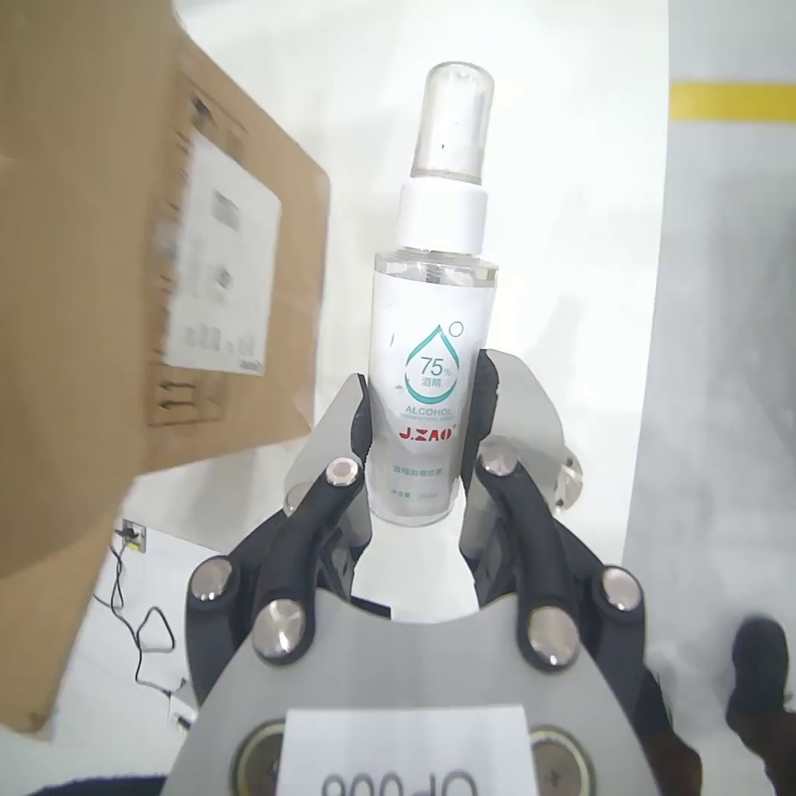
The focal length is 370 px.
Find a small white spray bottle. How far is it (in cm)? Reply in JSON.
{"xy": [433, 287], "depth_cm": 10.1}
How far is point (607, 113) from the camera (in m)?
0.263
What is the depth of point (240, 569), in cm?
7.0
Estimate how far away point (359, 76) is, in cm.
32.1
